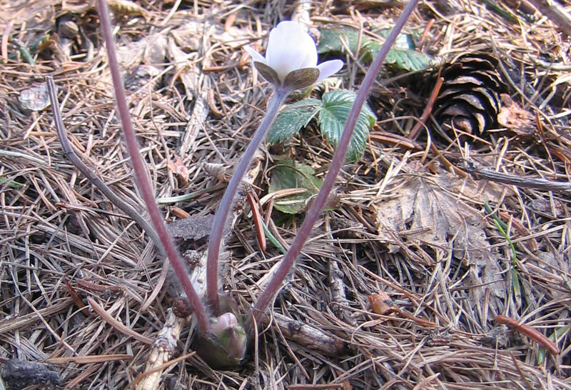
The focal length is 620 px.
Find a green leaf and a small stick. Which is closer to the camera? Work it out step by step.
Green leaf: pixel (372, 47), depth ≈ 23.2 cm
Small stick: pixel (117, 323), depth ≈ 16.4 cm
Depths: 16.4 < 23.2
Closer to the camera: small stick
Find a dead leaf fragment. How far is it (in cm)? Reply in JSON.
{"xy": [445, 226], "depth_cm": 19.6}
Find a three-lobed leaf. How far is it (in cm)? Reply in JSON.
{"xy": [326, 121], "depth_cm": 19.9}
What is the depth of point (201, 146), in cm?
21.1
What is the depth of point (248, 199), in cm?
19.1
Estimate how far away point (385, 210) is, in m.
0.20
